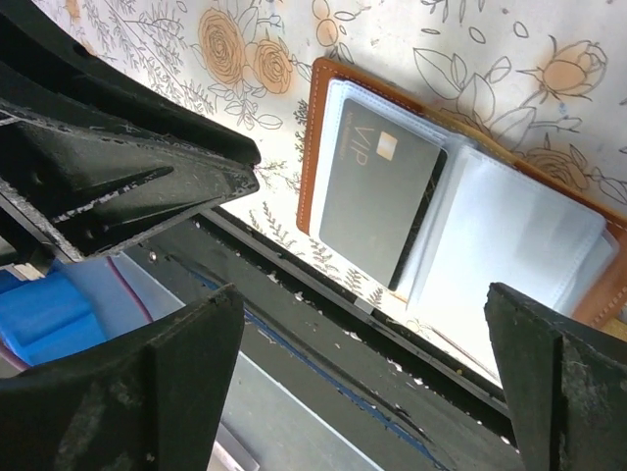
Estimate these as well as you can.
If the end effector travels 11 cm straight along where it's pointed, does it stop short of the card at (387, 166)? no
